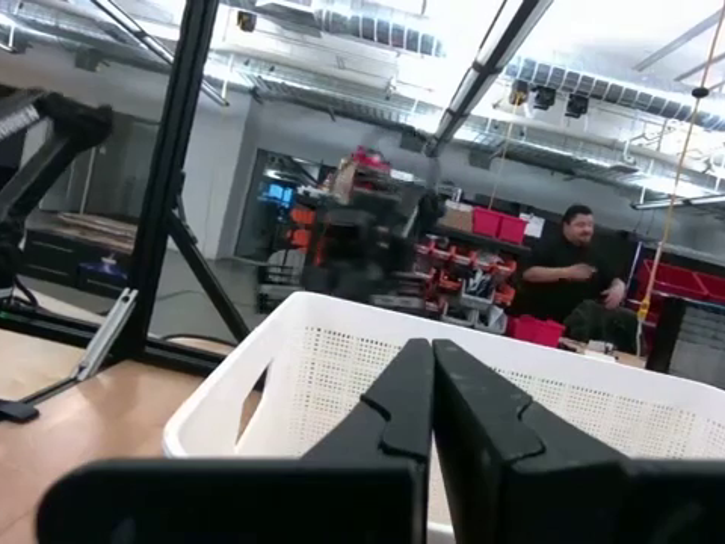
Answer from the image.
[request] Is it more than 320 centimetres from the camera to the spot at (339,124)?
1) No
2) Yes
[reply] 2
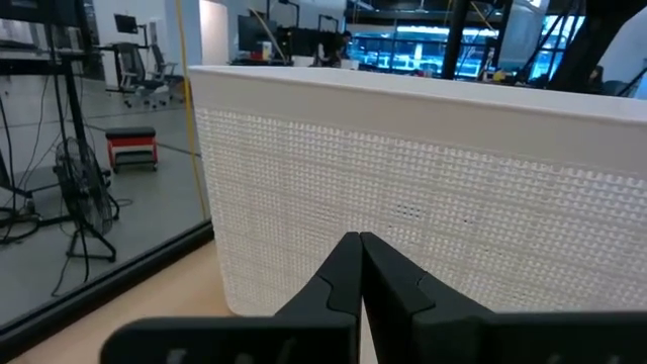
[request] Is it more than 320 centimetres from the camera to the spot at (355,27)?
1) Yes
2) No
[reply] 1
